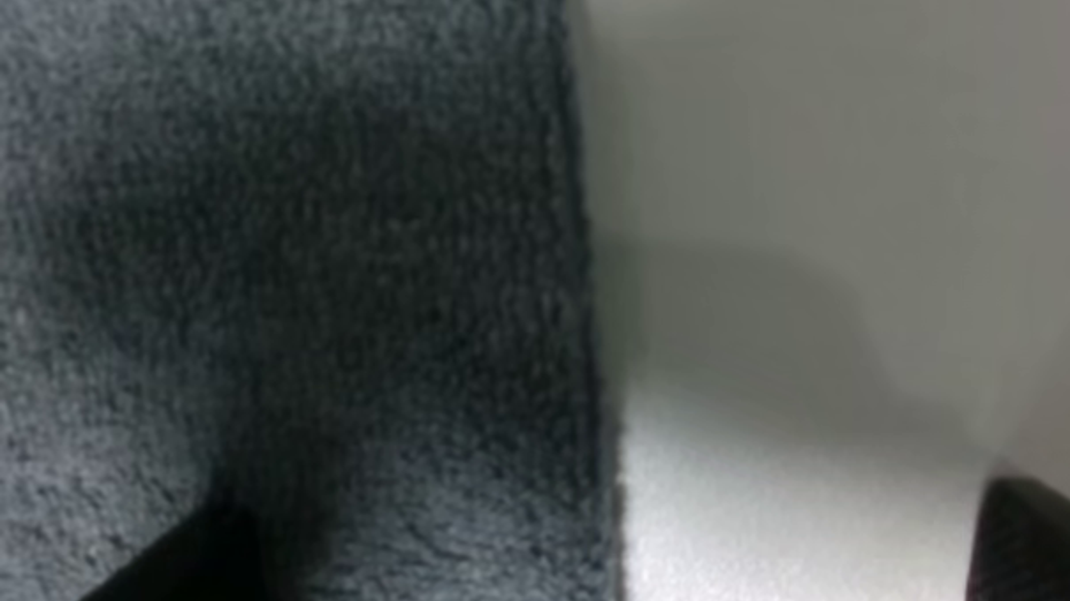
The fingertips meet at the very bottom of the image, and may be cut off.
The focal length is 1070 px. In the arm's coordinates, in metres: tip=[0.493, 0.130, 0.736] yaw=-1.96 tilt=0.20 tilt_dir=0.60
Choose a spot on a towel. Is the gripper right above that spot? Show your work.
Towel: at (301, 234)
Going straight down, the gripper lands at: (603, 571)
Offset right in the picture ≈ -0.028 m
Offset up in the picture ≈ 0.042 m
Picture right, in the arm's axes = (cos(yaw), sin(yaw)) = (cos(-1.96), sin(-1.96)) = (-0.379, -0.925)
Picture up, in the arm's axes = (-sin(yaw), cos(yaw)) = (0.925, -0.379)
Move = offset right × picture right + offset up × picture up = -0.028 × (-0.379, -0.925) + 0.042 × (0.925, -0.379) = (0.049, 0.010) m
New position = tip + move = (0.493, 0.130) + (0.049, 0.010) = (0.542, 0.140) m
Length of the move = √(0.049² + 0.010²) = 0.050 m
Lined up (within 0.02 m)? 0.050 ≥ 0.02, so no
